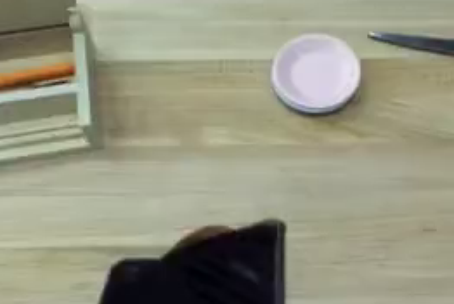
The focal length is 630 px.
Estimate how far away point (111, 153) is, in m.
0.553
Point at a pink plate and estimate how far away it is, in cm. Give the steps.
Location: (316, 65)
Edge pixels: (272, 74), (359, 74)
Size in the image = 359 - 272 = 87 px
True size ≈ 7.9 cm
Distance = focal length · true size / size in the image = 630 · 7.9 / 87 = 57.2 cm
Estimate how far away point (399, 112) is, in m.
0.574
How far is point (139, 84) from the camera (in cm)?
58.5
